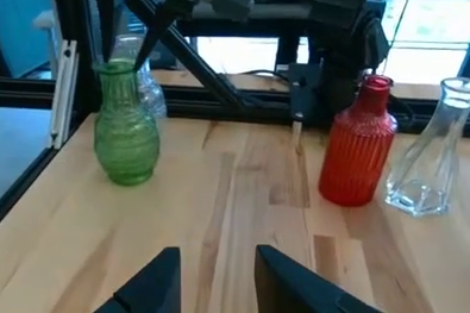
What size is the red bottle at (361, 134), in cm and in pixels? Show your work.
Real size ~ 13.2 cm
Edge pixels: (338, 204), (381, 76)
Size in the image = sqrt((381 - 338)**2 + (204 - 76)**2) = 135 px
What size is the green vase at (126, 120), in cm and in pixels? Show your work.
Real size ~ 13.4 cm
Edge pixels: (126, 60), (126, 185)
Size in the image = 185 - 60 = 125 px
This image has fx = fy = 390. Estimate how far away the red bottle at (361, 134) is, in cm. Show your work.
Distance from the camera = focal length * real size / size in the image = 390 * 13.2 / 135 = 38.1 cm
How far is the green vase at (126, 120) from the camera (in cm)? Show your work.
Distance from the camera = focal length * real size / size in the image = 390 * 13.4 / 125 = 41.8 cm
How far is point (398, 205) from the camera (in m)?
0.40
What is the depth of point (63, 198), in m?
0.43
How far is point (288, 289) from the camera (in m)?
0.08
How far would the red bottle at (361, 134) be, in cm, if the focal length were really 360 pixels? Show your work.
Distance from the camera = focal length * real size / size in the image = 360 * 13.2 / 135 = 35.2 cm
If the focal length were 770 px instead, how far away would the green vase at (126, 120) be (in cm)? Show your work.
Distance from the camera = focal length * real size / size in the image = 770 * 13.4 / 125 = 82.5 cm
